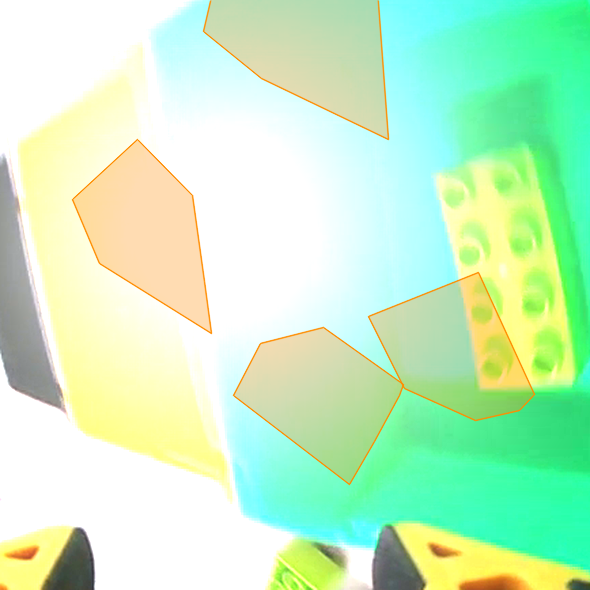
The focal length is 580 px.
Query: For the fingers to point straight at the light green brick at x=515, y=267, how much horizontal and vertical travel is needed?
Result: right: 7.0 centimetres / up: 2.2 centimetres
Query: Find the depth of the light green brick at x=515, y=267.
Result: 13.9 centimetres
